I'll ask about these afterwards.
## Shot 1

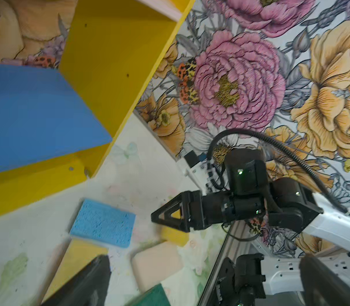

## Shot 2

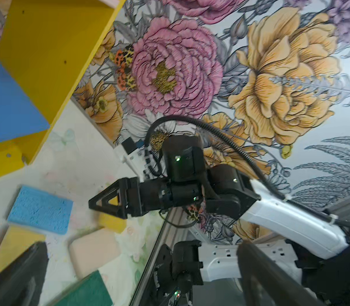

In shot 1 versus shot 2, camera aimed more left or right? left
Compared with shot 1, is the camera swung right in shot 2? yes
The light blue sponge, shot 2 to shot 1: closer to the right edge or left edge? right edge
